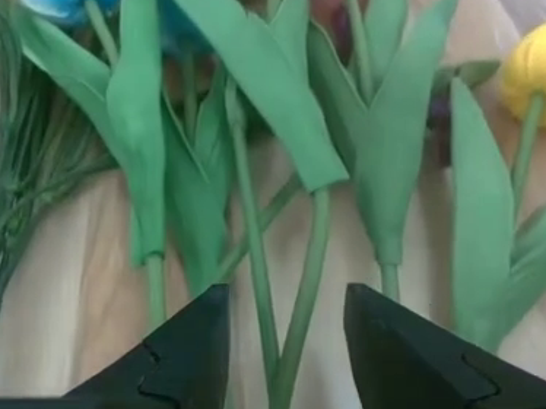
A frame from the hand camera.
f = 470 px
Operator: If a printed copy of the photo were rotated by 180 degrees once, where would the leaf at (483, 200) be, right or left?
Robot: left
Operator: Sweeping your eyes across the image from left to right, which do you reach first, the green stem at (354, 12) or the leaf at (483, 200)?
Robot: the green stem
